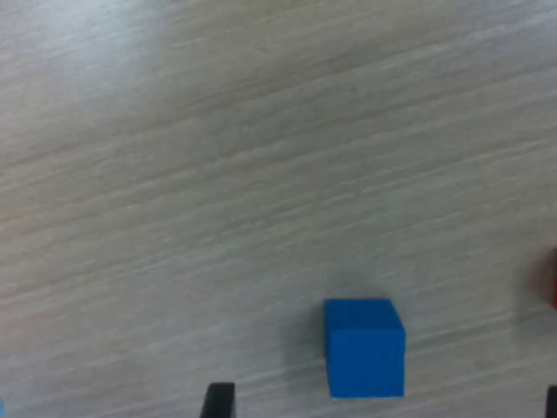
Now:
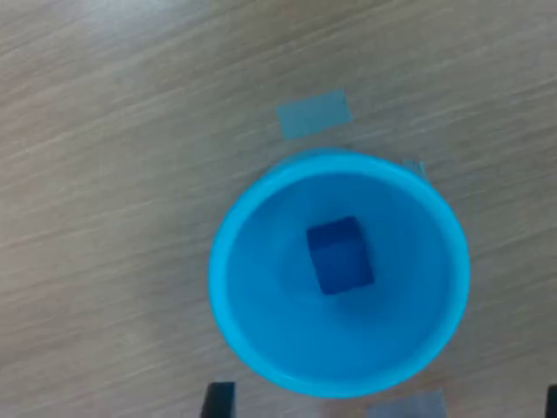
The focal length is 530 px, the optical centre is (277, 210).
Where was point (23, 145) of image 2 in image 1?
out of view
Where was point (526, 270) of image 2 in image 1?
out of view
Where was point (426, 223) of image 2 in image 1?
out of view
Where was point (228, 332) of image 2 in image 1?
out of view
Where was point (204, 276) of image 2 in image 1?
out of view
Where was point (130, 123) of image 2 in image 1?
out of view
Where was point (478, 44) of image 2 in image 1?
[150, 339]
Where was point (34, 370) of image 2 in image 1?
out of view
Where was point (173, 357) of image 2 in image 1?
out of view
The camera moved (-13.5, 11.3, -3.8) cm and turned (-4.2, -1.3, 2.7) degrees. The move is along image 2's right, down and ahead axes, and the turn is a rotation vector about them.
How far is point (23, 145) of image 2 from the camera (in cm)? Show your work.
Match in image 1: out of view, so can't triangulate
Depth by eye ≈ 26.2 cm
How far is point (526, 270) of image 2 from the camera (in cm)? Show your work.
Match in image 1: out of view, so can't triangulate
Depth by eye ≈ 28.0 cm
